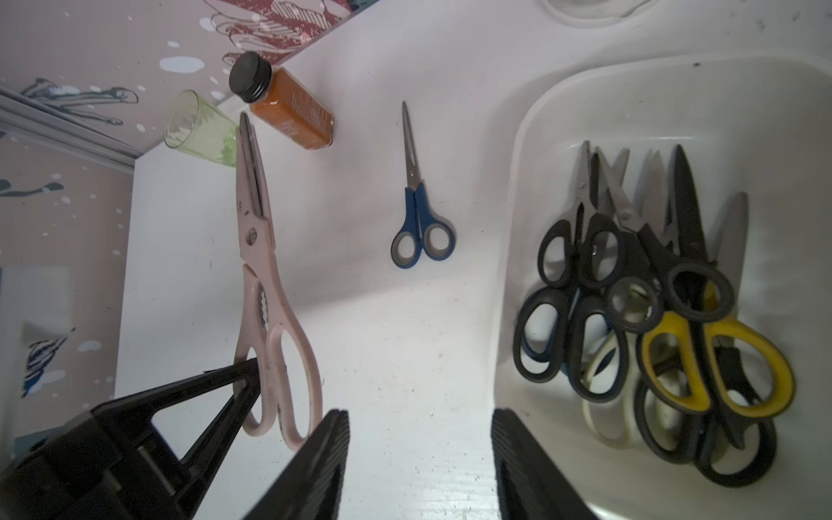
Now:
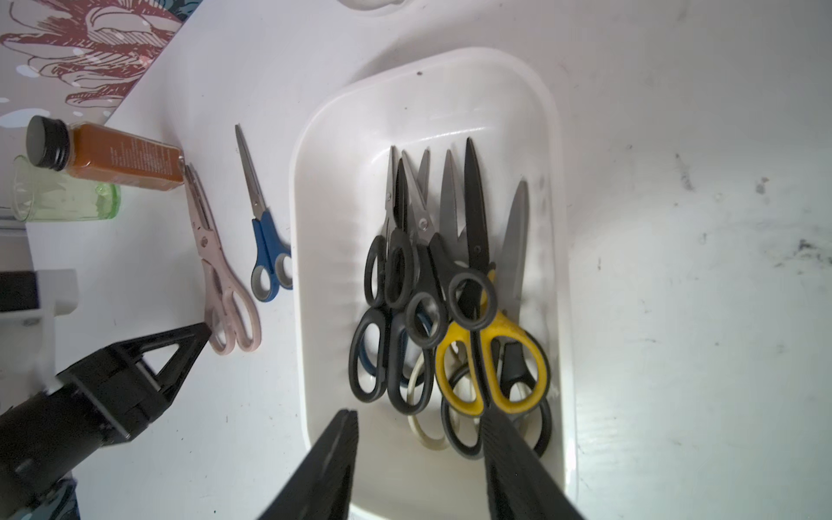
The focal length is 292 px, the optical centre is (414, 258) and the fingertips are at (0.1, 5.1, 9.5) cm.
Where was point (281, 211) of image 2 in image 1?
[437, 185]
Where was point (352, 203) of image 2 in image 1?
[530, 187]
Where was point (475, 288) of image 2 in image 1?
[696, 282]
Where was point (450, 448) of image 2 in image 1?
[638, 448]
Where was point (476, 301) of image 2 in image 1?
[697, 295]
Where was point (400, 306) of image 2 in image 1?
[601, 287]
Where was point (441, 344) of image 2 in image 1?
[651, 332]
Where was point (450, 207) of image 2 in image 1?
[658, 204]
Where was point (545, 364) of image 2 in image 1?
[788, 371]
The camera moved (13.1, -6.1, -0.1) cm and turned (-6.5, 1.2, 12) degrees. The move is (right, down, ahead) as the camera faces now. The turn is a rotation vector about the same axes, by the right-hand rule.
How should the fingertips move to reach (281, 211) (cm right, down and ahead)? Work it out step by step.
In image 1: (437, 185)
Lens distortion: small
Corrected for the turn = (437, 185) rotated by (6.5, -1.2, -12) degrees = (412, 146)
Disparity in x = 412 - 281 = 131 px
Pixels from centre = 412 - 414 = -2 px
Depth = (focal length * move right - pixels from centre * move ahead) / disparity = (292 * 13.1 - (-2) * (-0.1)) / 131 = (3825.2 - 0.2) / 131 = 3825 / 131 = 29.2 cm
Right of the camera ≈ -13.4 cm
Down from the camera ≈ -4.3 cm
From the fingertips = (right, down, depth) - fingertips = (-13.4, -4.3, 29.2) - (0.1, 5.1, 9.5) = (-13.5, -9.4, 19.7) cm
If I closed now, would that point be between the fingertips? no
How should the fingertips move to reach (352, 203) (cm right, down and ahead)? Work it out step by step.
In image 1: (530, 187)
Lens distortion: small
Corrected for the turn = (530, 187) rotated by (6.5, -1.2, -12) degrees = (506, 129)
Disparity in x = 506 - 352 = 154 px
Pixels from centre = 506 - 414 = 92 px
Depth = (focal length * move right - pixels from centre * move ahead) / disparity = (292 * 13.1 - 92 * (-0.1)) / 154 = (3825.2 - (-9.2)) / 154 = 3834.4 / 154 = 24.9 cm
Right of the camera ≈ -5.3 cm
Down from the camera ≈ -4.4 cm
From the fingertips = (right, down, depth) - fingertips = (-5.3, -4.4, 24.9) - (0.1, 5.1, 9.5) = (-5.4, -9.5, 15.4) cm
If I closed now, would that point be between the fingertips? no
